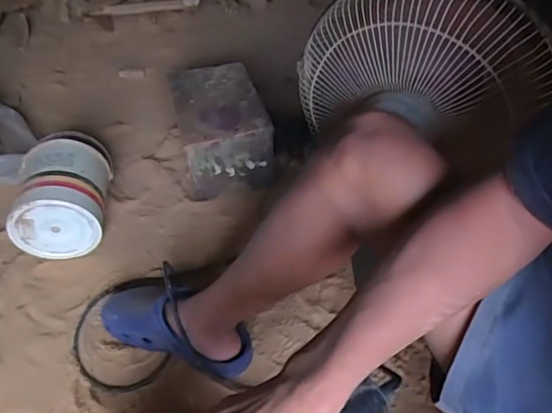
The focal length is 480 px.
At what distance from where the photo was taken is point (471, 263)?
1.270 feet

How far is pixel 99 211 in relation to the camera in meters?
0.939

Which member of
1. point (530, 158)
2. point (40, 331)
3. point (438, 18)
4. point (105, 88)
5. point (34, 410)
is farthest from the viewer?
point (105, 88)

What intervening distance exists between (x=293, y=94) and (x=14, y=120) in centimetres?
78.2

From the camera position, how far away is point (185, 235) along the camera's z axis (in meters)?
1.013

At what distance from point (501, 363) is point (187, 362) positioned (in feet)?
1.638

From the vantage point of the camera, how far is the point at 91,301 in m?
0.886

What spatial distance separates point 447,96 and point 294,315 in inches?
18.32

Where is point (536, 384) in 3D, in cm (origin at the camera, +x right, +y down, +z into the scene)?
(21.1, 14.4, 41.8)

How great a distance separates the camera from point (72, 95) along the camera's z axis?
1.319m

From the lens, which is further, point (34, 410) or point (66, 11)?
point (66, 11)

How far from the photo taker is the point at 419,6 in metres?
0.542

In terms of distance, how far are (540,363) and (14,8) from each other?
5.701 ft

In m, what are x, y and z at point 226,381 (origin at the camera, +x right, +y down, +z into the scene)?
(-0.079, 0.276, 0.770)

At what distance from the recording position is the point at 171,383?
774mm

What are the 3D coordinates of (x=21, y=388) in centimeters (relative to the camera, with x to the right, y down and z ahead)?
(-41.6, 29.7, 77.1)

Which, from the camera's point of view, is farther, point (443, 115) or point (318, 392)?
point (443, 115)

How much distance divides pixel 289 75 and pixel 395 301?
1138mm

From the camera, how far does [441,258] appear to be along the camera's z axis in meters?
0.386

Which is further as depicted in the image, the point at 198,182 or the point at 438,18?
the point at 198,182

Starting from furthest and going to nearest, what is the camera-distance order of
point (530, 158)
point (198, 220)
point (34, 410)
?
point (198, 220) > point (34, 410) > point (530, 158)

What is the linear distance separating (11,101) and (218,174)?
0.694m

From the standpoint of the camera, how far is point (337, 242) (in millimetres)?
551
